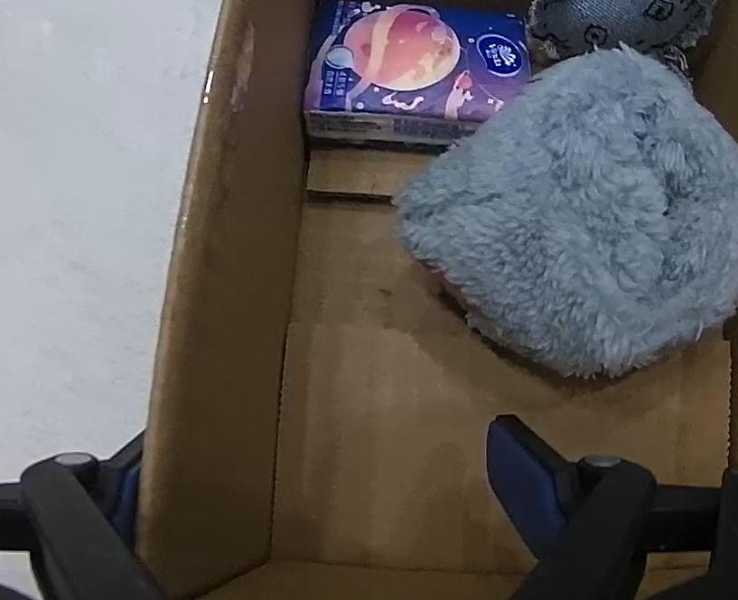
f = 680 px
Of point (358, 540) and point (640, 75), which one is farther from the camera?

point (358, 540)

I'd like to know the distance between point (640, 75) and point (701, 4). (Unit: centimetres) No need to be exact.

6

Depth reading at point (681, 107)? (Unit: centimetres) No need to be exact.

14

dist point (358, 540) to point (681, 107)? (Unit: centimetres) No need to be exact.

14

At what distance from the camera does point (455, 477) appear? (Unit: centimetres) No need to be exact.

18

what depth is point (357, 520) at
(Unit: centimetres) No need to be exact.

18

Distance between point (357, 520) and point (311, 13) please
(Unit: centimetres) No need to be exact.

15

